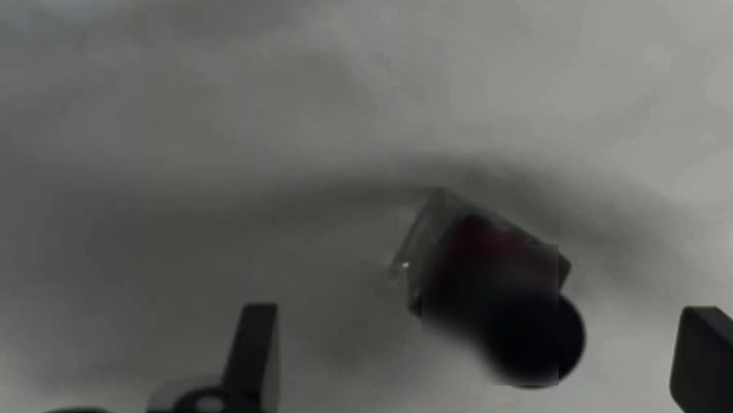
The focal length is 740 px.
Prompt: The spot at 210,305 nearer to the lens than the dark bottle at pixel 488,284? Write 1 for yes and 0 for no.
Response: 0

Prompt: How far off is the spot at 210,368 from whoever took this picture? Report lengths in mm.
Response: 201 millimeters.

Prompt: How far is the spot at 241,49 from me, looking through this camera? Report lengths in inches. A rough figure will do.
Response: 7 inches.

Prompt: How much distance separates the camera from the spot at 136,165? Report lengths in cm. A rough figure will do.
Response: 19 centimeters.

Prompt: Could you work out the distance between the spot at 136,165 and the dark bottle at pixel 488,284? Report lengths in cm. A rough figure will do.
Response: 10 centimeters.

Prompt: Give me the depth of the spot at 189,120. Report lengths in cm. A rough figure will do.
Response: 19 centimeters.

